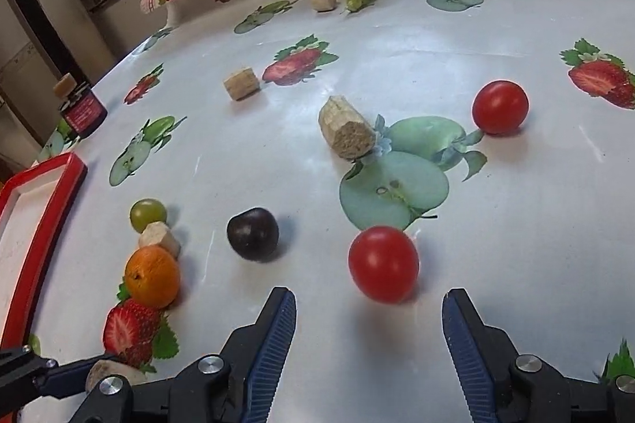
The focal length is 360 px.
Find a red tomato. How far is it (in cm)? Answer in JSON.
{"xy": [381, 254], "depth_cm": 14.1}
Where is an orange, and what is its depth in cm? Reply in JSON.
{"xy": [150, 272], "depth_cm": 16.6}
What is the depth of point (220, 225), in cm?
20.9
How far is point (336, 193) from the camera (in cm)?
20.2
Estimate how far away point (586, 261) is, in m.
0.143
